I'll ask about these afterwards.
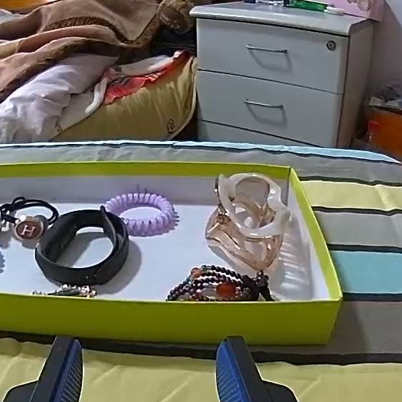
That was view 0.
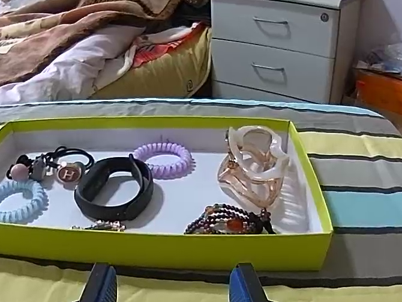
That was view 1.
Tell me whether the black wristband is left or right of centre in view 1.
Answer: left
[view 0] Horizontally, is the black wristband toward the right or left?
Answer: left
